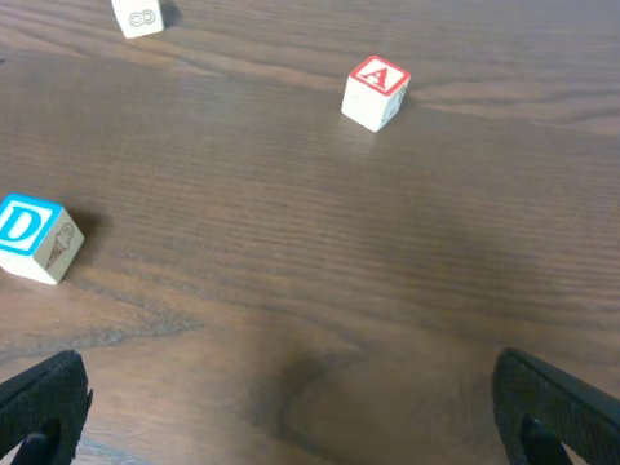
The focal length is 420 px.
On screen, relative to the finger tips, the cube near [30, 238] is higher.
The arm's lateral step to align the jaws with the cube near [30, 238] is 5 inches left.
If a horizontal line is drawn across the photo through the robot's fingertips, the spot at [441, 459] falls below it.
